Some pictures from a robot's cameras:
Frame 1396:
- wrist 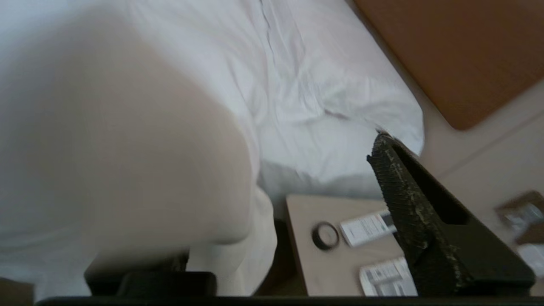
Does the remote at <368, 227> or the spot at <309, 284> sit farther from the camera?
remote at <368, 227>
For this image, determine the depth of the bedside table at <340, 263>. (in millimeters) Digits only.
534
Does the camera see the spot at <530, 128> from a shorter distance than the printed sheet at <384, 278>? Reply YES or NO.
NO
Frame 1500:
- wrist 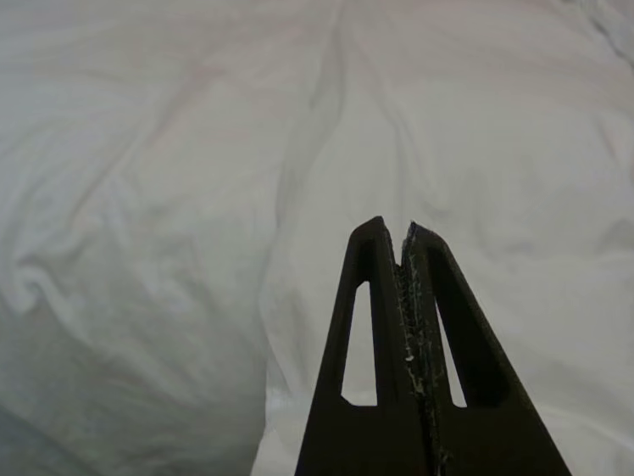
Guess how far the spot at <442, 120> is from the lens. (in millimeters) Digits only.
490
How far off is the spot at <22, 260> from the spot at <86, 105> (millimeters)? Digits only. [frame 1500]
185
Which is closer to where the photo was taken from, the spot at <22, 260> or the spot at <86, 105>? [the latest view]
spot at <22, 260>
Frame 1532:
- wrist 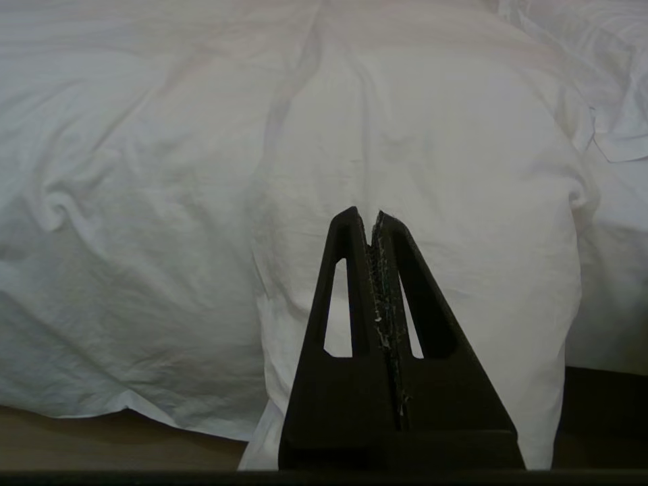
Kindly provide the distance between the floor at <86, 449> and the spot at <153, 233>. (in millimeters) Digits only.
511
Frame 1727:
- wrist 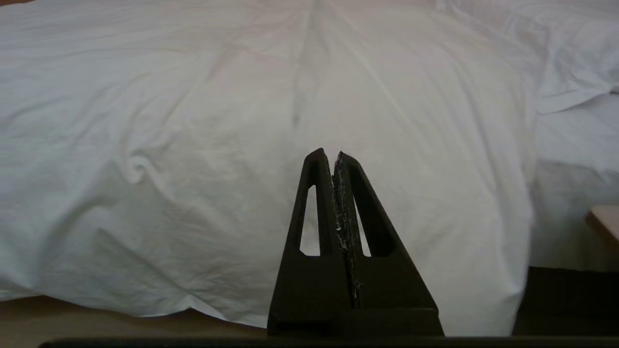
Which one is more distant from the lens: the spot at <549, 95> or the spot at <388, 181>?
spot at <549, 95>
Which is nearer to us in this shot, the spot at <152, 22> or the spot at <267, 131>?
spot at <267, 131>
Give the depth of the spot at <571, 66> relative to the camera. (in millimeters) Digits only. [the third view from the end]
563
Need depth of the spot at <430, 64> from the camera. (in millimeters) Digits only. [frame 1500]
579
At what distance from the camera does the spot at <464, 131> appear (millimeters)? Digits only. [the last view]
412
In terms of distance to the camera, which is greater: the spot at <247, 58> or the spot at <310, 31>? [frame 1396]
spot at <310, 31>
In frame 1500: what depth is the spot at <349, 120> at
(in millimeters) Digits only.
500
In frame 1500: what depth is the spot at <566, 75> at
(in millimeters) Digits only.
545
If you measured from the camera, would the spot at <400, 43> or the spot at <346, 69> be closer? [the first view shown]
spot at <346, 69>
